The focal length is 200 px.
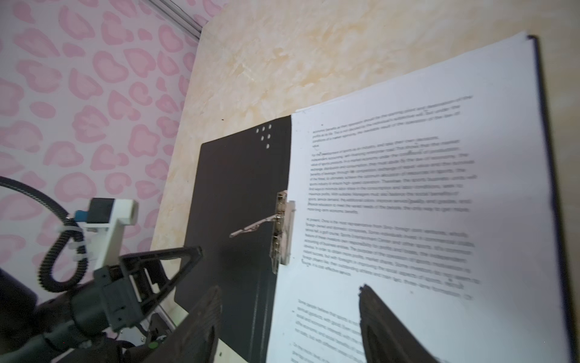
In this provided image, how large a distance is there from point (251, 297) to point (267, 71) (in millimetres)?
331

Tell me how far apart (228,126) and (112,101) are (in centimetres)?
38.7

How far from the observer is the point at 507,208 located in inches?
5.31

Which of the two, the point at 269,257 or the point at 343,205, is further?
the point at 269,257

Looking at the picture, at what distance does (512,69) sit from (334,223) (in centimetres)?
17.7

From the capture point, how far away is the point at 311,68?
28.4 centimetres

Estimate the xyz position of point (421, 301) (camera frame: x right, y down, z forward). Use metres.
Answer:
(0.102, 0.085, 0.154)

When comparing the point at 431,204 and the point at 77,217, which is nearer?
the point at 431,204

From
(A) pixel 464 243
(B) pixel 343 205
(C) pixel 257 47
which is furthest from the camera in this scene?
(C) pixel 257 47

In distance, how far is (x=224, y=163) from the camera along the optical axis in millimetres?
377

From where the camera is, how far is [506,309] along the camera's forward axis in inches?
4.99

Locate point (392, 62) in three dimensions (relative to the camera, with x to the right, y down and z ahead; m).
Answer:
(0.109, -0.116, 0.210)

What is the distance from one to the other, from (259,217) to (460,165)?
225 millimetres

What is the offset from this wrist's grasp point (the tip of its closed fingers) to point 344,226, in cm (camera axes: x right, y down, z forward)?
(5.8, -0.8, 11.1)

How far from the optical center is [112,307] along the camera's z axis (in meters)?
0.204

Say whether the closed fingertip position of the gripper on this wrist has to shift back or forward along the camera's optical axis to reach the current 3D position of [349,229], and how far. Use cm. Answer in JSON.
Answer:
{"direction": "forward", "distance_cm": 10.7}

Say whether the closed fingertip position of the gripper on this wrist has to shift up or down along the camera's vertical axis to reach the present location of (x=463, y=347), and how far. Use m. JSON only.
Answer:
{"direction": "down", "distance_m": 0.053}

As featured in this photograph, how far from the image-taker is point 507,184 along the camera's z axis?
13.7cm

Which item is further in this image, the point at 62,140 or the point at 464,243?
the point at 62,140

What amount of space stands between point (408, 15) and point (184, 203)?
19.00 inches

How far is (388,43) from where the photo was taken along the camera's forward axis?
217 mm

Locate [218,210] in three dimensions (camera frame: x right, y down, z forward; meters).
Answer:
(-0.122, 0.048, 0.358)

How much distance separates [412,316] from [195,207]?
38.8 centimetres

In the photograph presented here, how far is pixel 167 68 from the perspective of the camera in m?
0.625

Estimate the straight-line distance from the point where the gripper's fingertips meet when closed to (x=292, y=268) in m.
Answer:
0.146

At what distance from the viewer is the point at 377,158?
196 millimetres

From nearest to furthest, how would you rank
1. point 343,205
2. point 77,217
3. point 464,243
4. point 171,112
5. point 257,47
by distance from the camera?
point 464,243 → point 343,205 → point 77,217 → point 257,47 → point 171,112
